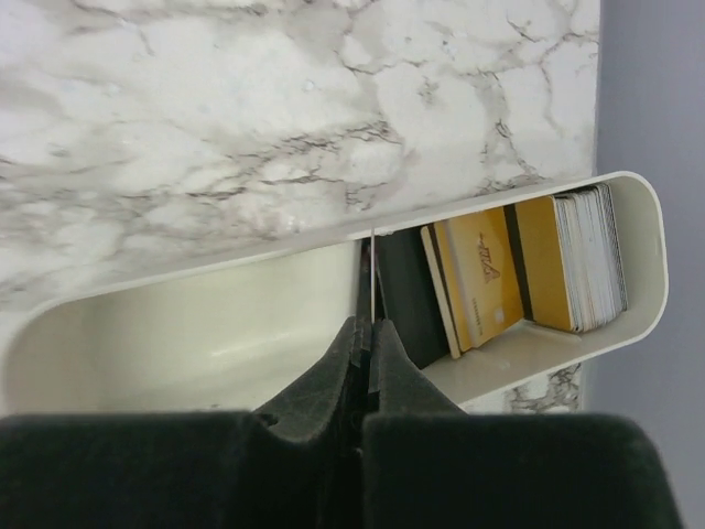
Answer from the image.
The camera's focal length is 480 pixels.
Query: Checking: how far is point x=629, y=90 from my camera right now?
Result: 35.2 cm
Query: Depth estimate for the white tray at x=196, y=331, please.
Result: 27.3 cm
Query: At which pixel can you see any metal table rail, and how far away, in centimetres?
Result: Not visible
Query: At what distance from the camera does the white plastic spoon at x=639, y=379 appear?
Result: Not in frame
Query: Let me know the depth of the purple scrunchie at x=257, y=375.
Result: Purple scrunchie not visible
